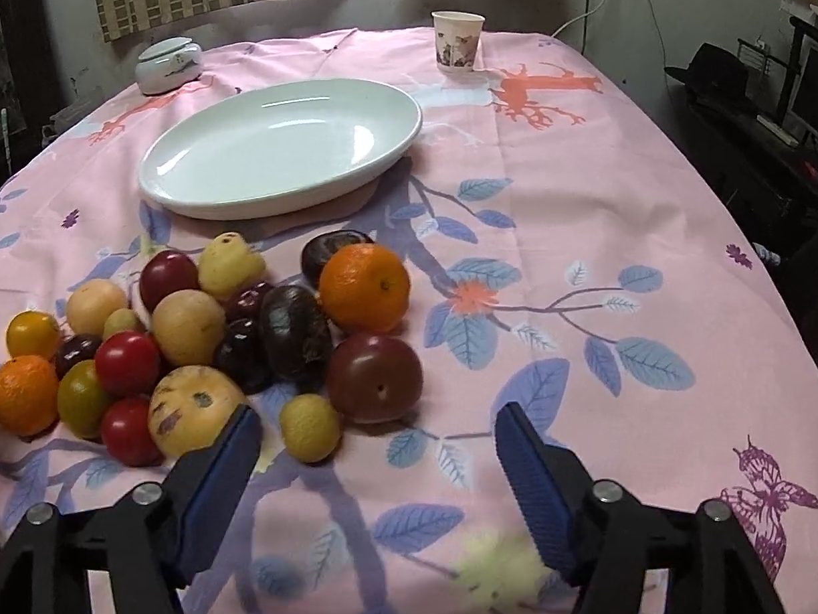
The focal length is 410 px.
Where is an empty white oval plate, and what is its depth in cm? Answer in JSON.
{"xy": [277, 146], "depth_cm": 36.1}
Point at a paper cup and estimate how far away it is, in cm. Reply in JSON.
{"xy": [458, 41], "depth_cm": 46.6}
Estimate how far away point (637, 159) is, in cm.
30.4
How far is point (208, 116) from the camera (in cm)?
38.8
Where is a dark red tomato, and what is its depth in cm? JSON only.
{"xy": [374, 379], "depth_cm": 15.9}
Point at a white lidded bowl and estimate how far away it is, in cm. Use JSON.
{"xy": [168, 64], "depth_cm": 57.2}
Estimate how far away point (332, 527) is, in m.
0.129
